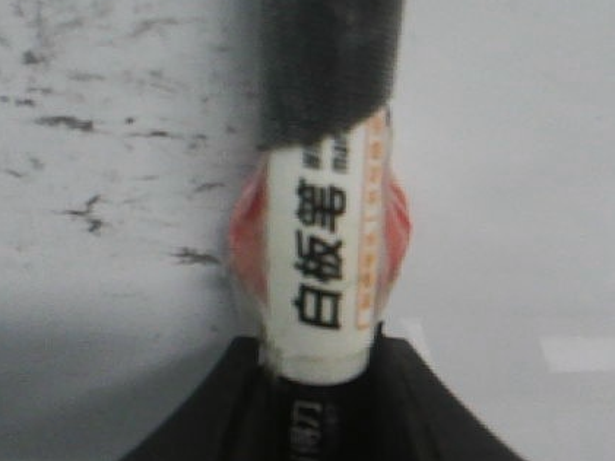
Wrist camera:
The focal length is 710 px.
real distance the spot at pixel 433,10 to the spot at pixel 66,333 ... 3.4 inches
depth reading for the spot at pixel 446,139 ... 4.6 inches
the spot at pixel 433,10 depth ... 4.2 inches
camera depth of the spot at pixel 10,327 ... 5.3 inches
